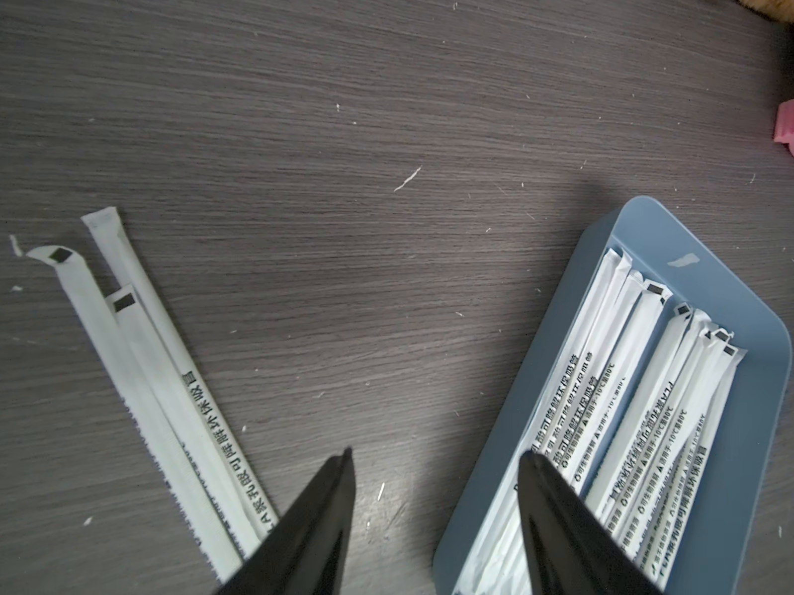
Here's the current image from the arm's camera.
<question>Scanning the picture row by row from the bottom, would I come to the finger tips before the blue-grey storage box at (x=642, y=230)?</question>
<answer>Yes.</answer>
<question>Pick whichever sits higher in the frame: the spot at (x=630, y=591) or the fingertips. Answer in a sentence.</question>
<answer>The fingertips are higher in the frame.</answer>
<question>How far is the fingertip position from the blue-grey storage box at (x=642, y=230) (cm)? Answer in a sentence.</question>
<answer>Measured at the fingertips, my distance to the blue-grey storage box is 21.6 cm.</answer>
